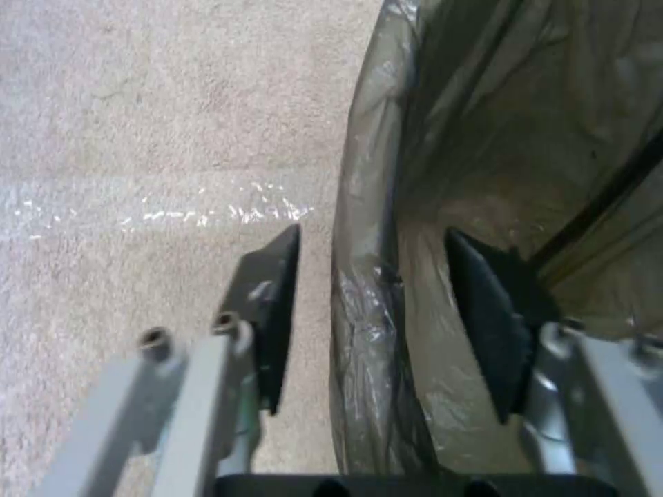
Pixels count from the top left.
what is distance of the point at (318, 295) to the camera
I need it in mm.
Estimated at 296 mm.
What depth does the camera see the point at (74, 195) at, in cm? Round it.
Somewhere near 29 cm.
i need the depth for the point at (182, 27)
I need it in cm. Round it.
It's roughly 33 cm from the lens.
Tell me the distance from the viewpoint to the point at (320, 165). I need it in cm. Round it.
The point at (320, 165) sits about 32 cm away.
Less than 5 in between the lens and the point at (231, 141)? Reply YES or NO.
NO.
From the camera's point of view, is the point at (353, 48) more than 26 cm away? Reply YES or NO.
YES.
